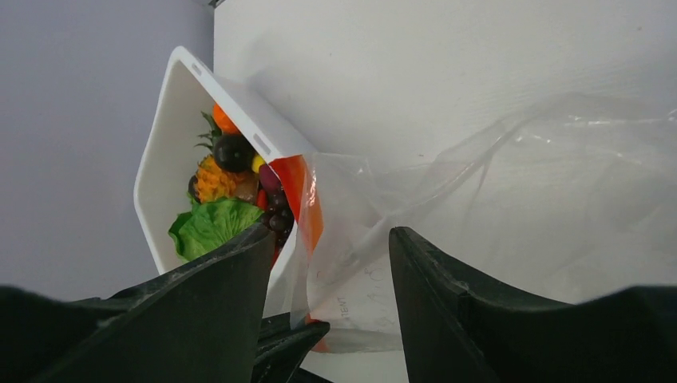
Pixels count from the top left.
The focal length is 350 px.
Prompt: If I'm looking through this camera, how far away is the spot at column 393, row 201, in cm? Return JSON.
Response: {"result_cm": 41.9}

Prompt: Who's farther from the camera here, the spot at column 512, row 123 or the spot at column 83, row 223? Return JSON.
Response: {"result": "spot at column 83, row 223"}

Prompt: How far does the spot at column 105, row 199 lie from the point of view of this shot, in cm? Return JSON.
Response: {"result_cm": 61.9}

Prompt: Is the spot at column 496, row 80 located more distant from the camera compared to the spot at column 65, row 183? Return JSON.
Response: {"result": false}

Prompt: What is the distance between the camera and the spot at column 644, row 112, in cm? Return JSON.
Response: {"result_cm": 26.6}

